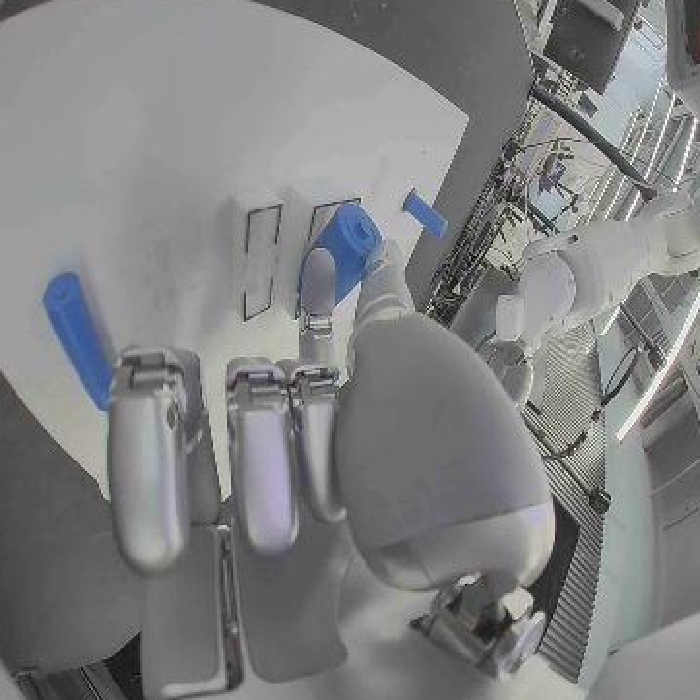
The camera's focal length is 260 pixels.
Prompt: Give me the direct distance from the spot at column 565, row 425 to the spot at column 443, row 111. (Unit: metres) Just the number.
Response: 2.230

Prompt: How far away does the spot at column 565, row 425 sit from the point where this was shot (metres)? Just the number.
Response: 1.597

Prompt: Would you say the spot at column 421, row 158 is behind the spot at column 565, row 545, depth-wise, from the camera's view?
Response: no

